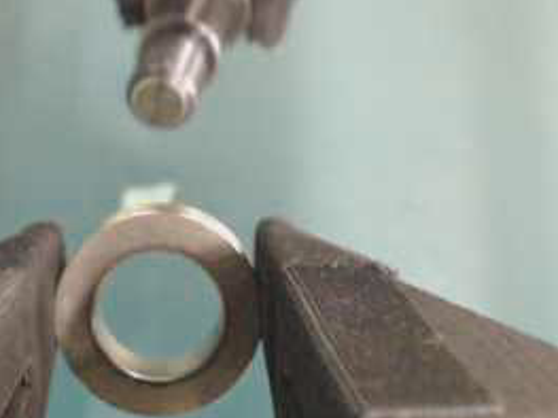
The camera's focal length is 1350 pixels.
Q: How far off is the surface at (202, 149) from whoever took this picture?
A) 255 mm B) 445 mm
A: A
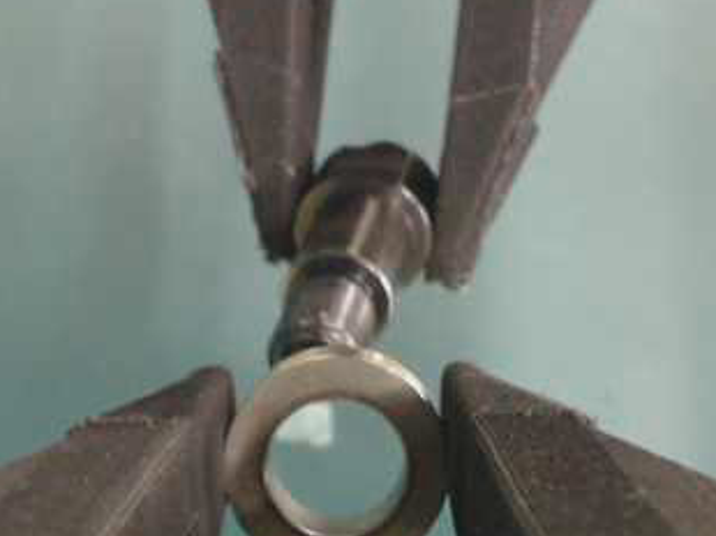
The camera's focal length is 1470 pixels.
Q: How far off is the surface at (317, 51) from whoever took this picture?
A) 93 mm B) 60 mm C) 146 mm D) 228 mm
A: C
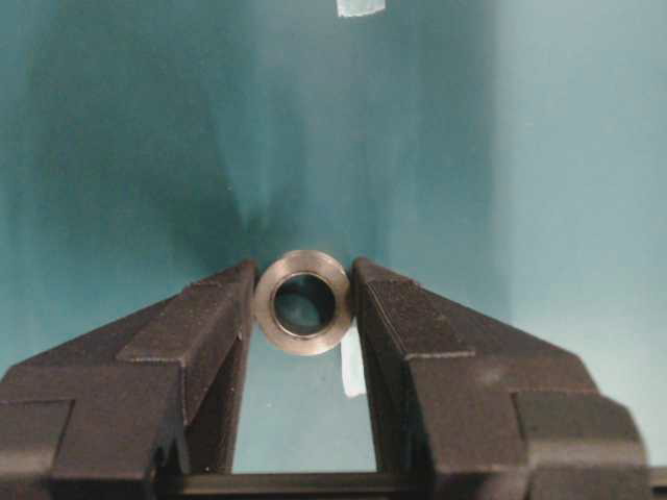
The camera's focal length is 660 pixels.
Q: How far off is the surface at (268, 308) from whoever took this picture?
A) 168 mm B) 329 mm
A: A
